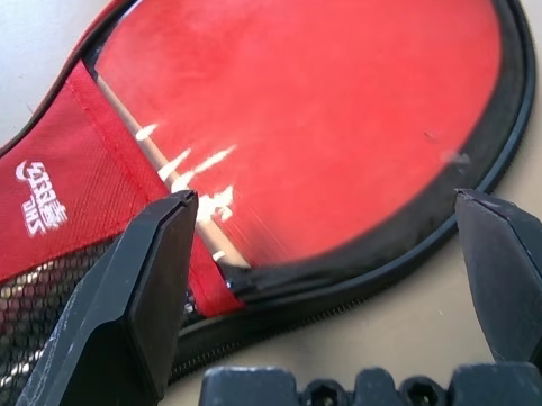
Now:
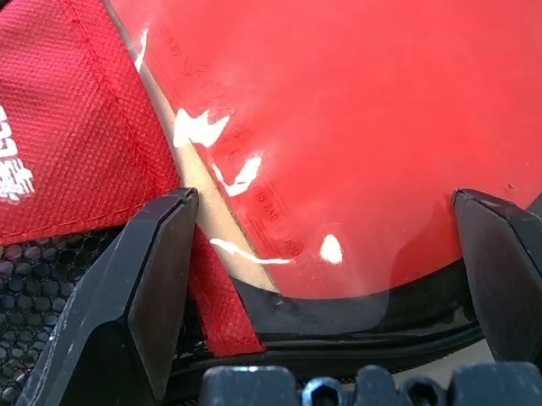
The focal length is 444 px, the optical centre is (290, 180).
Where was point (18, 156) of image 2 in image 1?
[56, 199]
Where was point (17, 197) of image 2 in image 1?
[57, 224]
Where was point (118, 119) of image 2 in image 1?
[117, 161]
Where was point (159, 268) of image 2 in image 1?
on the gripper
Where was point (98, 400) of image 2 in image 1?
on the gripper
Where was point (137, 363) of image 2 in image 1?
on the gripper
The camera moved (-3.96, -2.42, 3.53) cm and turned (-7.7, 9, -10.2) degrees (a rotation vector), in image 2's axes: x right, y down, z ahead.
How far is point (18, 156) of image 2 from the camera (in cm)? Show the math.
In image 1: (56, 199)
Lens distortion: small
Without the rotation = (56, 199) rotated by (7.7, -9, 10.2) degrees = (-39, 85)
Shift in y = 85 - 156 = -71 px
Pixels from centre = 85 - 180 = -95 px
Depth = (focal length * move down - pixels from centre * move ahead) / shift = (444 * (-2.42) - (-95) * 3.53) / (-71) = (-1074.48 - (-335.35)) / (-71) = -739.13 / (-71) = 10.4 cm
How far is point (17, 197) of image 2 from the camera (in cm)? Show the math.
In image 1: (57, 224)
Lens distortion: small
Without the rotation = (57, 224) rotated by (7.7, -9, 10.2) degrees = (-40, 113)
Shift in y = 113 - 197 = -84 px
Pixels from centre = 113 - 180 = -67 px
Depth = (focal length * move down - pixels from centre * move ahead) / shift = (444 * (-2.42) - (-67) * 3.53) / (-84) = (-1074.48 - (-236.51)) / (-84) = -837.97 / (-84) = 10.0 cm
